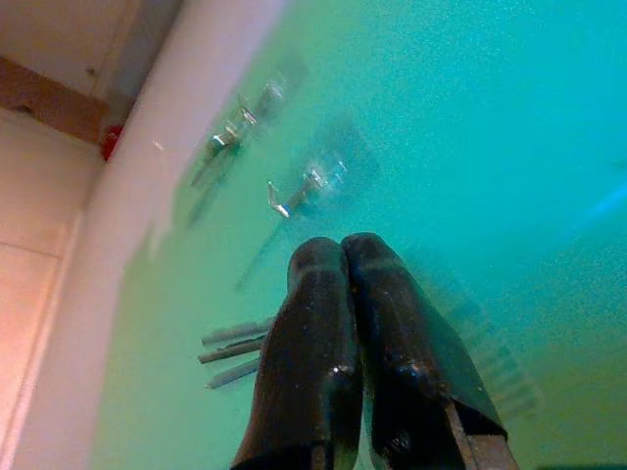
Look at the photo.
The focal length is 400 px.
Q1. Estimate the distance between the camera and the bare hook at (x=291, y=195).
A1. 7.6 inches

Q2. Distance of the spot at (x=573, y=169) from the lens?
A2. 3.6 inches

